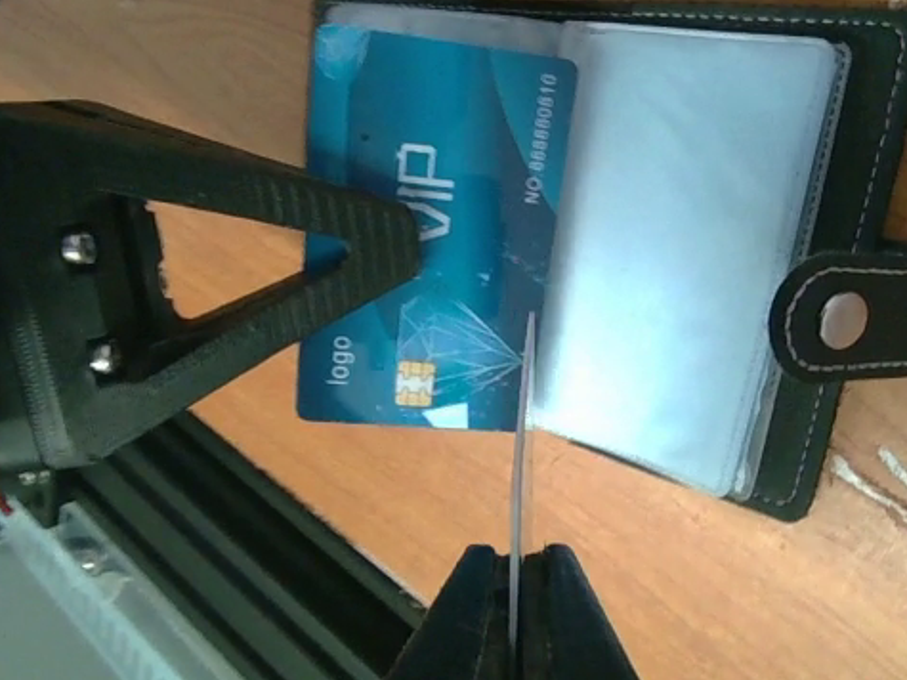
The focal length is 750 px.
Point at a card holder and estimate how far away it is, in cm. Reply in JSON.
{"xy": [860, 306], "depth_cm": 12.2}
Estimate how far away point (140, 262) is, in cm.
15.7
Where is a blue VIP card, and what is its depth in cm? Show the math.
Position in the image: (447, 128)
Opposite edges: (396, 423), (448, 43)
Apparent size = √((448 − 396)² + (423 − 43)²) = 384 px
Real size ≈ 8.2 cm
Depth = focal length × real size ÷ apparent size = 750 × 8.2 ÷ 384 = 16.0 cm
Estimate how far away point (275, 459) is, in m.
0.26
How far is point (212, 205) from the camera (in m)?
0.14
